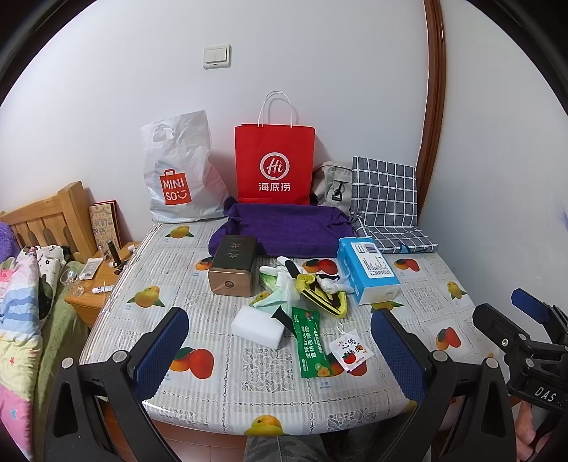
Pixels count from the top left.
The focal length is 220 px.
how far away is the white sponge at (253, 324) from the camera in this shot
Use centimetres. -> 32.6 centimetres
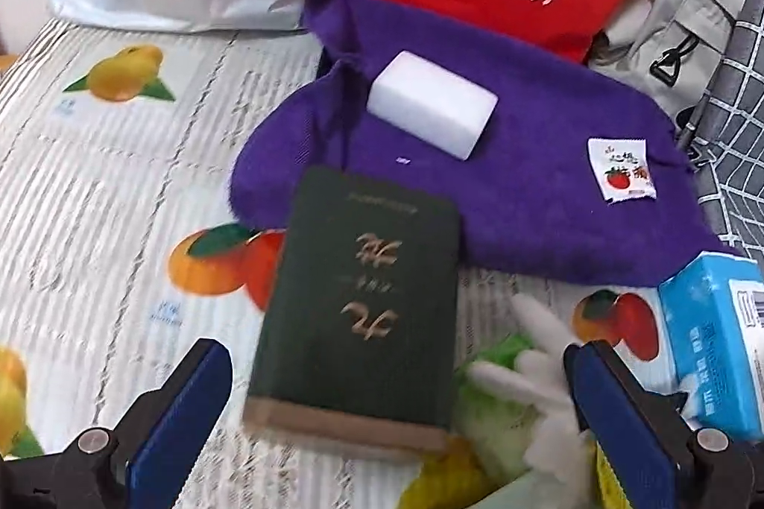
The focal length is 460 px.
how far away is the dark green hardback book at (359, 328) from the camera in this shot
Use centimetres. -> 17.1 centimetres
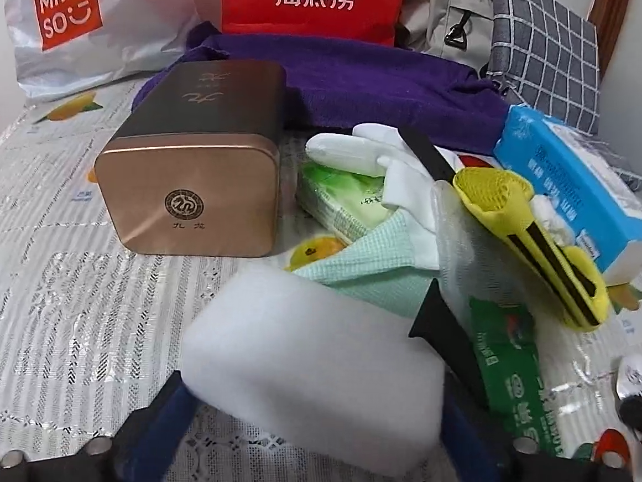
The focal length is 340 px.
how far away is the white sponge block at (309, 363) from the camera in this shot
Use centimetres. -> 9.2 centimetres
